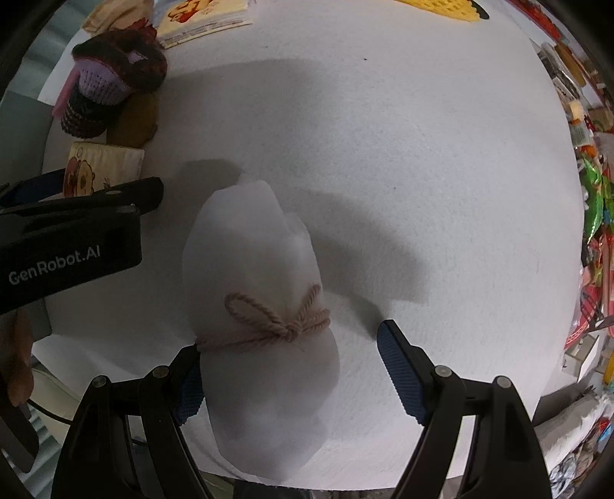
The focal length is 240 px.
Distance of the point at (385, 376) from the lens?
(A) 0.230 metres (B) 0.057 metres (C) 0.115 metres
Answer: (C)
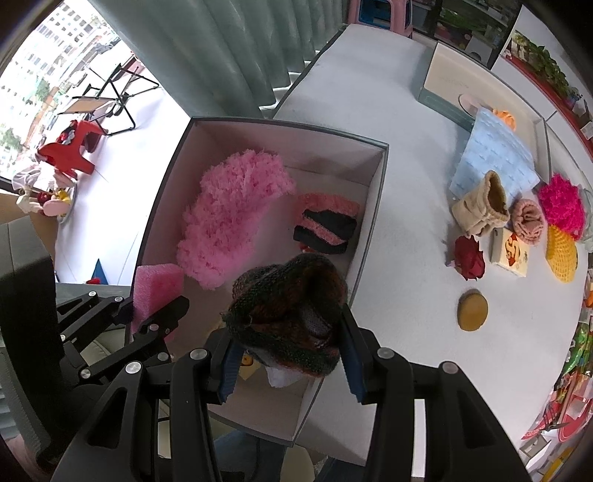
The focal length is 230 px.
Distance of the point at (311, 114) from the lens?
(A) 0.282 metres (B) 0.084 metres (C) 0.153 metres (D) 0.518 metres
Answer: (A)
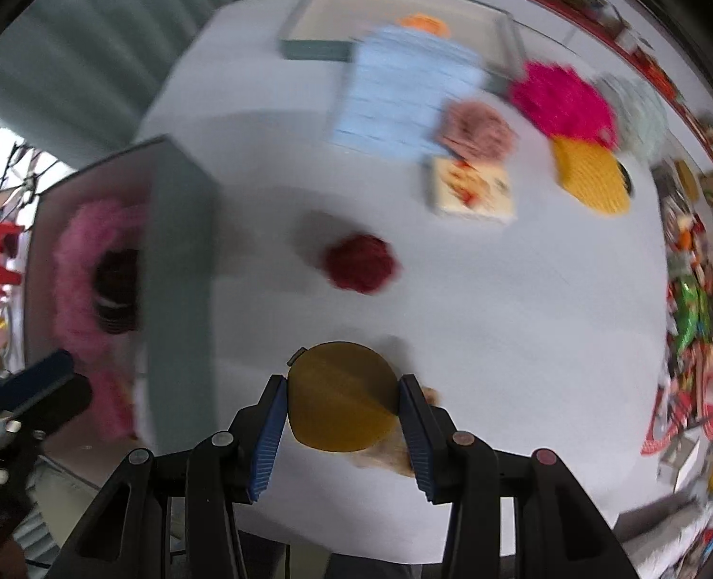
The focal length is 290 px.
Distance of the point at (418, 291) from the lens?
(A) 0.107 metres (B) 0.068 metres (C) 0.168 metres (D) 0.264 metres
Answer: (D)
